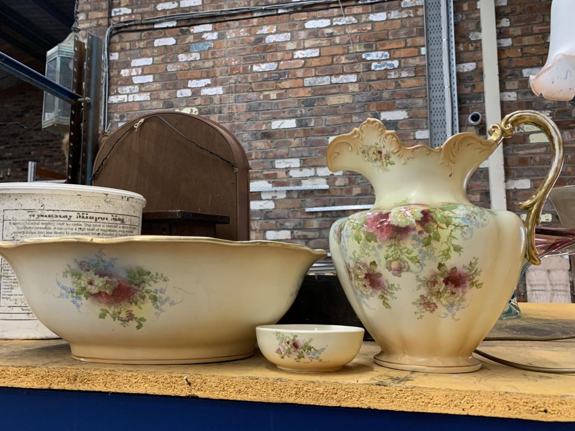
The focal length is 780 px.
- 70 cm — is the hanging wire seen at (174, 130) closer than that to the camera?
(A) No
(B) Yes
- A
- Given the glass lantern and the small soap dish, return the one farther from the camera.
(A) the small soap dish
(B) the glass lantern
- B
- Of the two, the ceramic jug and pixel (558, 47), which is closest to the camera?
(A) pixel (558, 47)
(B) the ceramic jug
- B
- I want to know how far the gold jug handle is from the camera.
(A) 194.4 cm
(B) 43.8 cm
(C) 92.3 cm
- C
